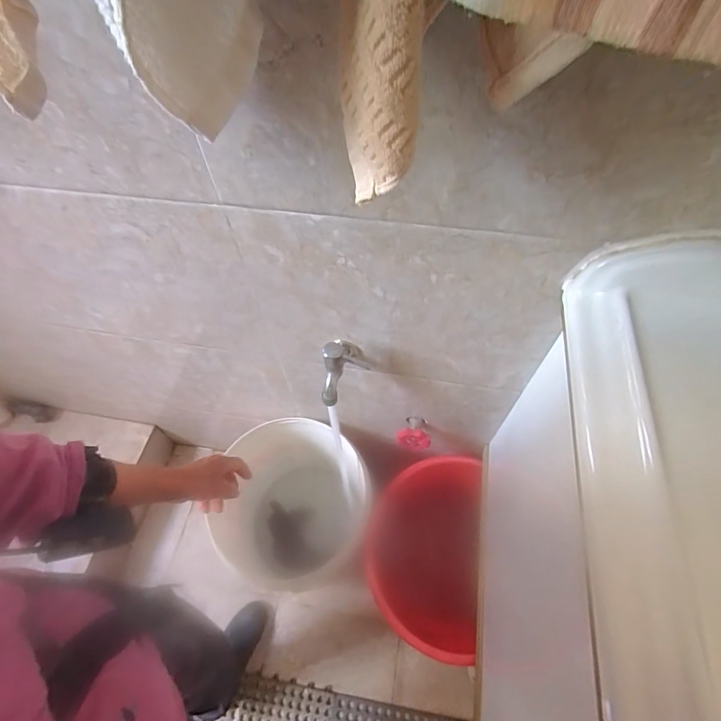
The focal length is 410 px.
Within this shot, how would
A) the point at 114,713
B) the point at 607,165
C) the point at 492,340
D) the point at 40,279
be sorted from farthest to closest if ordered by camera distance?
the point at 40,279
the point at 492,340
the point at 607,165
the point at 114,713

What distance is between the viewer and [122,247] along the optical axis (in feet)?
1.683

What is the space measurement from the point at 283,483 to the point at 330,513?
0.464 ft

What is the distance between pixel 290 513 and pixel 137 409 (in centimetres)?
46.1

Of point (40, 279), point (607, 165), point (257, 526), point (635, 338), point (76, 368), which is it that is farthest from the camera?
point (257, 526)

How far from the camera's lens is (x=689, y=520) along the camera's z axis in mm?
374

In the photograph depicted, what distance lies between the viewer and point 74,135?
38.7cm

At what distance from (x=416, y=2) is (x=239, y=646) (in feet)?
3.745

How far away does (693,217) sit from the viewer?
0.344 metres

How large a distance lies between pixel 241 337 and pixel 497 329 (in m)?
0.377

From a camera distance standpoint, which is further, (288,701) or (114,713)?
(288,701)

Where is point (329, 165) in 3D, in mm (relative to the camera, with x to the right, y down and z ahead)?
(-28, -173, 365)

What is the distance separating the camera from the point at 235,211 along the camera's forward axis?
1.419ft

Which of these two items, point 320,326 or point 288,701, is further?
point 288,701

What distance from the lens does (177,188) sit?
1.368 ft

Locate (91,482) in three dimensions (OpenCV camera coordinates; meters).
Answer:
(-0.260, 0.118, 0.399)

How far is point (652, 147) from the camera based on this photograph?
1.001 ft

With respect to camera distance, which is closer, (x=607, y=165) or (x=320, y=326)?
(x=607, y=165)

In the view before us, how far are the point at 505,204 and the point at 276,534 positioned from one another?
921mm

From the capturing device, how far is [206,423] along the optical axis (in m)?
1.028

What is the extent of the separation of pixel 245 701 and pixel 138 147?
1059 mm

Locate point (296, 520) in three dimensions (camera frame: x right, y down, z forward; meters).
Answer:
(-0.156, 0.391, 1.009)

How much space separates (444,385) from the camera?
2.158 ft
